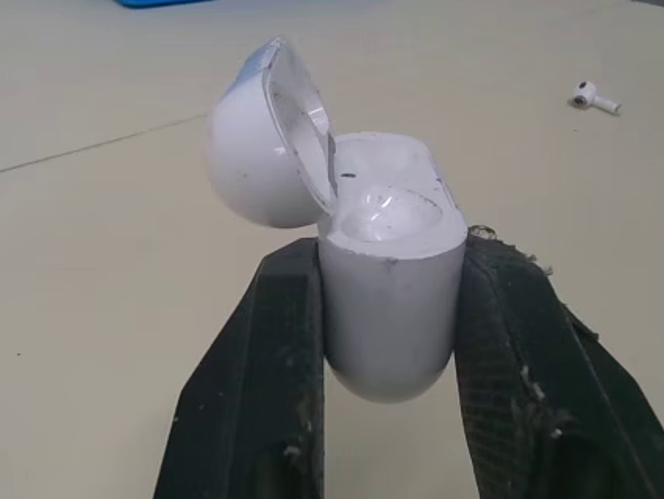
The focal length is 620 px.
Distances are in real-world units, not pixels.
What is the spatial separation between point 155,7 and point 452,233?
1.729ft

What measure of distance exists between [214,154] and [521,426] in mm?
50

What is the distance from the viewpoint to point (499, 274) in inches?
3.07

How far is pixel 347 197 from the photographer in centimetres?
8.7

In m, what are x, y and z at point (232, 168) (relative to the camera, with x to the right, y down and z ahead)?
(-0.013, -0.011, 0.081)

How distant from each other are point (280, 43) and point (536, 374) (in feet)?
0.20

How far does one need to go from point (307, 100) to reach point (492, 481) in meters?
0.06

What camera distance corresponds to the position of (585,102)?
0.38m

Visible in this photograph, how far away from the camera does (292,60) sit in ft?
0.32

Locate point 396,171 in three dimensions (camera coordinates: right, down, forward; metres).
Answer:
(0.010, -0.012, 0.094)

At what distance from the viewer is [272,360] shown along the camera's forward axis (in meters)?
0.07

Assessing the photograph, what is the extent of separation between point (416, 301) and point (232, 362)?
26 millimetres

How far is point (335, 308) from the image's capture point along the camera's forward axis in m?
0.08

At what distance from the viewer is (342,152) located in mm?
98

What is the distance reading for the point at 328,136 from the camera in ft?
0.32

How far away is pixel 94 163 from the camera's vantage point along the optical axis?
302 mm

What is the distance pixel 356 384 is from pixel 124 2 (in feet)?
1.69

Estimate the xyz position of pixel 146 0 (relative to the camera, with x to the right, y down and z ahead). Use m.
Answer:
(-0.160, -0.213, 0.515)
